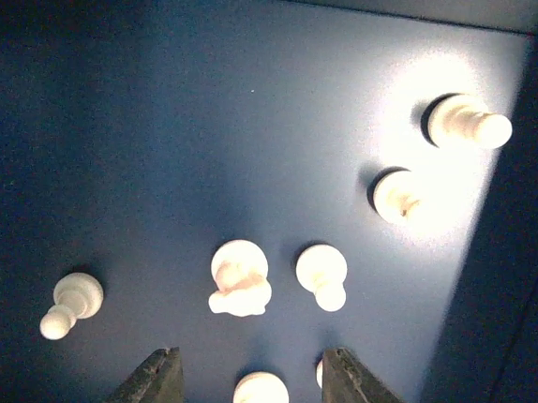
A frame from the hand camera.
**Question:** Left or right of the claw is the white pawn near [77, 290]?
**Answer:** left

